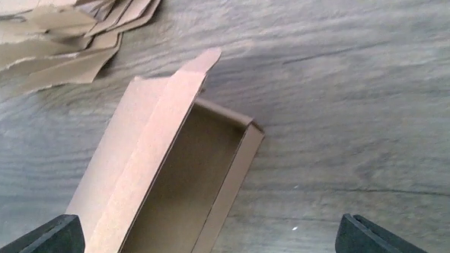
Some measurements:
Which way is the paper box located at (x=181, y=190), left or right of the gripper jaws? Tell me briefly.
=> Left!
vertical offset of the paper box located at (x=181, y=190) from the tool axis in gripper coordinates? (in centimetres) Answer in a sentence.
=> Move the gripper 8.0 centimeters down.
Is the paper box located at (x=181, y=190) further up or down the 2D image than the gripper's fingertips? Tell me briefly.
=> The paper box located at (x=181, y=190) is further up in the 2D image.
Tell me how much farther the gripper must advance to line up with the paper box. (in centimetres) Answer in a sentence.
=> The paper box is 12.8 centimeters ahead.
